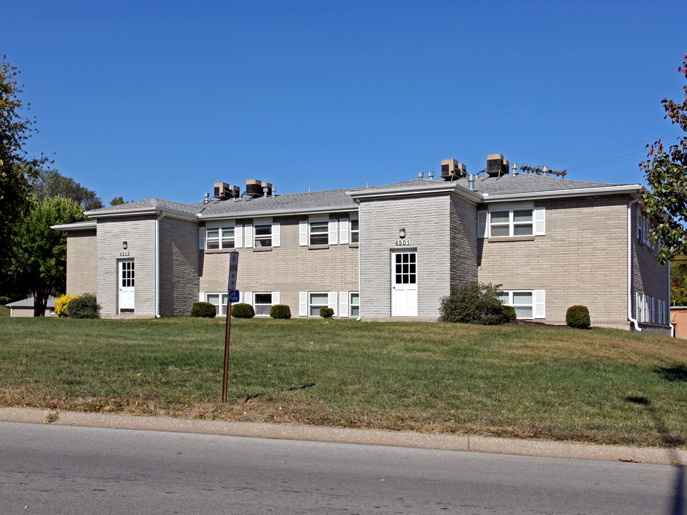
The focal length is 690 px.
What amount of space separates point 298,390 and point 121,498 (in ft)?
16.9

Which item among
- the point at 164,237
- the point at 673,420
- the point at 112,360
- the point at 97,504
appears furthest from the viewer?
the point at 164,237

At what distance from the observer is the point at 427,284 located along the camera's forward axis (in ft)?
75.7

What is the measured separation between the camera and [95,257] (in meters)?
32.2

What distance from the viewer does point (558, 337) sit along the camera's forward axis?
733 inches

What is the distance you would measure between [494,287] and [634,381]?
34.4ft

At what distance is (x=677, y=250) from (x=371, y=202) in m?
13.7

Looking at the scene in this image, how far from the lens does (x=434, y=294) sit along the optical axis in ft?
75.2

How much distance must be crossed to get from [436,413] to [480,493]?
3168 millimetres

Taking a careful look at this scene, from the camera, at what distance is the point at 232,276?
33.9 feet

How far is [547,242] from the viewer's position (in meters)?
24.1

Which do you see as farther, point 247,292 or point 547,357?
point 247,292

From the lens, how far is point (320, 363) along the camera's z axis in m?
13.8

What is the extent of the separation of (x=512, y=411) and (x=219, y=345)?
9287mm

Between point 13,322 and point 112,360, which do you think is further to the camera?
point 13,322

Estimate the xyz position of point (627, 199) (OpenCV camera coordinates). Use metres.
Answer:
(9.60, -1.97, 22.97)

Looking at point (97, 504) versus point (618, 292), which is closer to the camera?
point (97, 504)

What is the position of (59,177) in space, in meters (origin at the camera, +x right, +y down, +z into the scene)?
(-28.72, -8.08, 69.82)

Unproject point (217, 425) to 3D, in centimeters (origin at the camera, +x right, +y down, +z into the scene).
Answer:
(-167, 223, 909)

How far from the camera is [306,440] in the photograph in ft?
28.3

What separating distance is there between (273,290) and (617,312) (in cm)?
1359

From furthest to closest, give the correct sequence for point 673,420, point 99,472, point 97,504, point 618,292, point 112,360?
1. point 618,292
2. point 112,360
3. point 673,420
4. point 99,472
5. point 97,504

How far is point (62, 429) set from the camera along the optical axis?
903 centimetres
